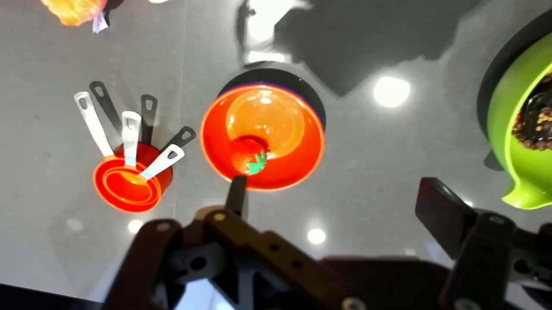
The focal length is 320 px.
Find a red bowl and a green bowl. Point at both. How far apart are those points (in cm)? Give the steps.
Red bowl: at (259, 112), depth ≈ 38.4 cm
Green bowl: at (526, 162), depth ≈ 36.9 cm
Difference across the image ≈ 31.7 cm
Depth difference = 38.4 - 36.9 = 1.5 cm
Total distance = √(difference across the image² + depth difference²) = √(31.7² + 1.5²) = 31.7 cm
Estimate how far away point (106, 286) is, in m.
0.588
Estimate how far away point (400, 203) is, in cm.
44.5
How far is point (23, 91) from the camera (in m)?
0.404
